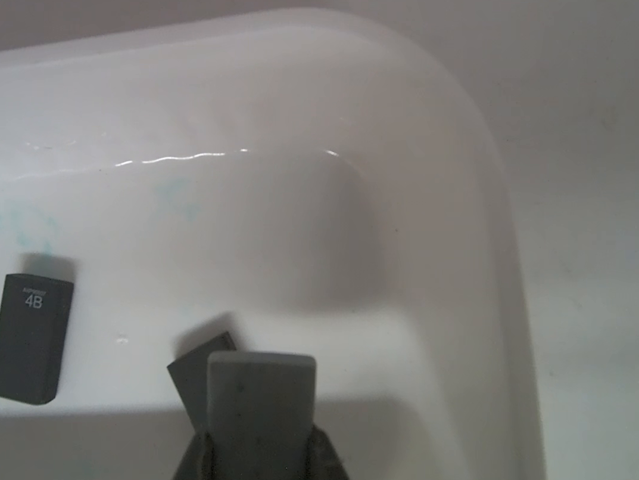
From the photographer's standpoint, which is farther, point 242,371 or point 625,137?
point 625,137

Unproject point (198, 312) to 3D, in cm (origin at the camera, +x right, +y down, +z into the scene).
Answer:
(-4.8, 2.7, 15.4)

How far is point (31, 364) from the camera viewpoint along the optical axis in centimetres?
14.2

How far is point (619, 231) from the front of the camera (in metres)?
0.17

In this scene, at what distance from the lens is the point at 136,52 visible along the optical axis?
0.315 ft

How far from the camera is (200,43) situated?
0.318 feet

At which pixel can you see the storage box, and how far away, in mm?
[115,129], 129 mm

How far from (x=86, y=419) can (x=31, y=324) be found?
42 millimetres

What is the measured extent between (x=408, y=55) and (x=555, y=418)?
133mm

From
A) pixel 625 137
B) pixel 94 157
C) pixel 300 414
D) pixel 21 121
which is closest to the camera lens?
pixel 300 414

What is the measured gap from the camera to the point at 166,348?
153mm

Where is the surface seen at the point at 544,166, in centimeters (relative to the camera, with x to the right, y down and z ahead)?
(8.2, -2.6, 16.5)

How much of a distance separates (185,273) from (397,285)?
82 mm

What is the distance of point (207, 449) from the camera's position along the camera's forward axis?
85 mm

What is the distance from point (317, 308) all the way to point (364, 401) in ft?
0.12

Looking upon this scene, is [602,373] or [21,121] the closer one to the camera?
[21,121]

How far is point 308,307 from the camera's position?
15.6 cm

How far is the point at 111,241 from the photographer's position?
0.502 ft
